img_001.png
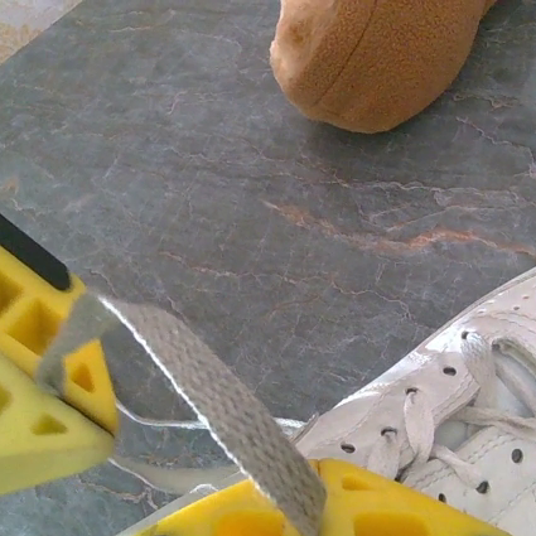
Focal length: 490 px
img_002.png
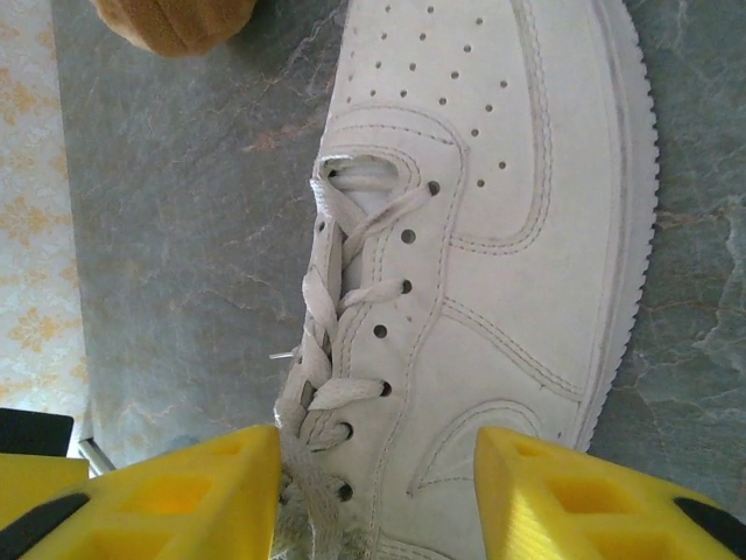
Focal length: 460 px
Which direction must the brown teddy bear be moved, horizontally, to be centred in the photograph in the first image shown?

left

